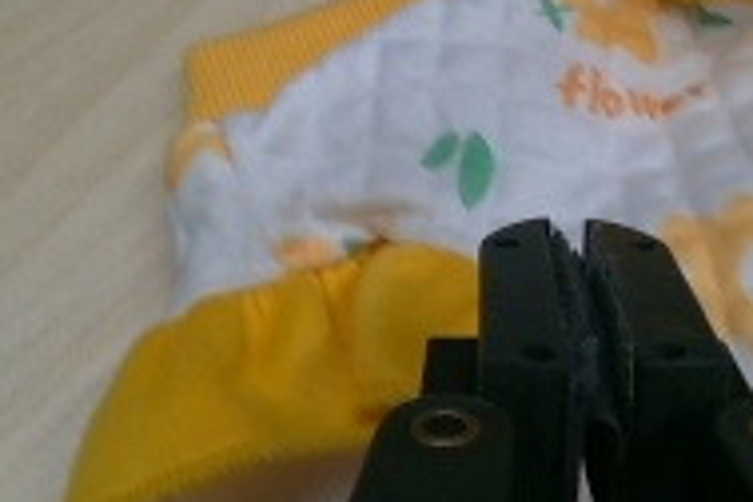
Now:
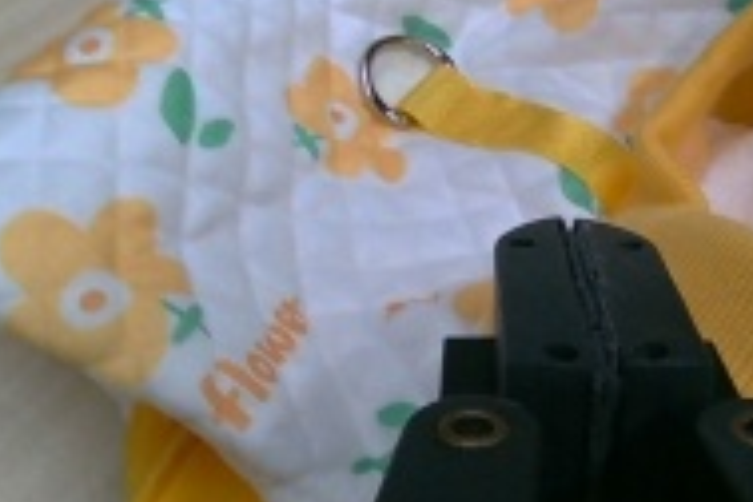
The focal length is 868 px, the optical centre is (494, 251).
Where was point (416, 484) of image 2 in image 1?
on the gripper
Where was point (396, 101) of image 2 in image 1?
moved
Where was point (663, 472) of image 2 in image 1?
on the gripper
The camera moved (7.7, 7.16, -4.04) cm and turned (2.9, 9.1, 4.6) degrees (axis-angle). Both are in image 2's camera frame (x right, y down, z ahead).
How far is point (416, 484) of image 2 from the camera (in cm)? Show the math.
In image 1: it moves with the camera, so can't triangulate
Depth ≈ 6.4 cm
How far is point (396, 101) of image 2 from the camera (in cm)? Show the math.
In image 1: it moved, so can't triangulate
Depth ≈ 18.3 cm
